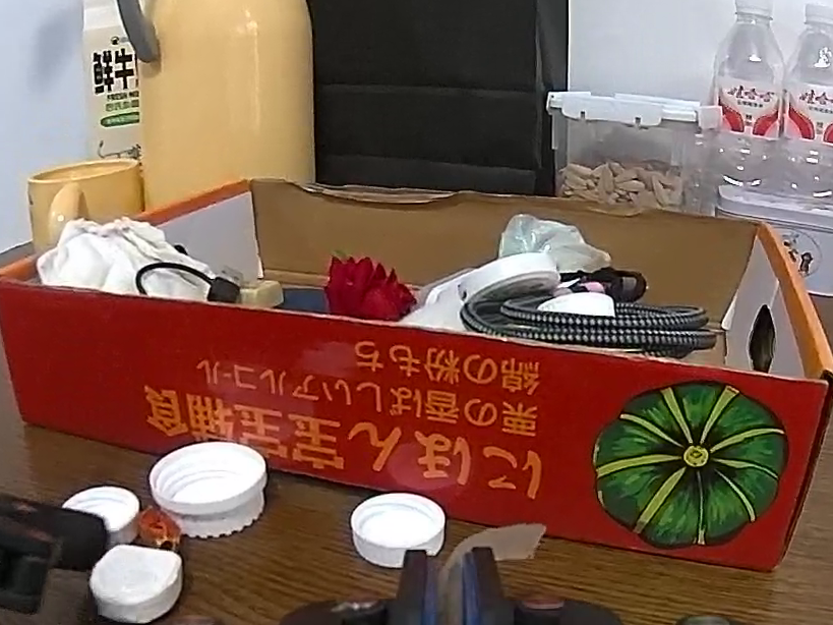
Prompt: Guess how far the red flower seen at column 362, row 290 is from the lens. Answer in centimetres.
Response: about 33.6 centimetres

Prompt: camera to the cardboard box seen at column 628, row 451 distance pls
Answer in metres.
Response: about 0.227 metres

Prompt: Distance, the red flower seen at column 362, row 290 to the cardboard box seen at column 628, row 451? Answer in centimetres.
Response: about 15.7 centimetres

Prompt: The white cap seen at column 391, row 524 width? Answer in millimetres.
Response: about 30 millimetres

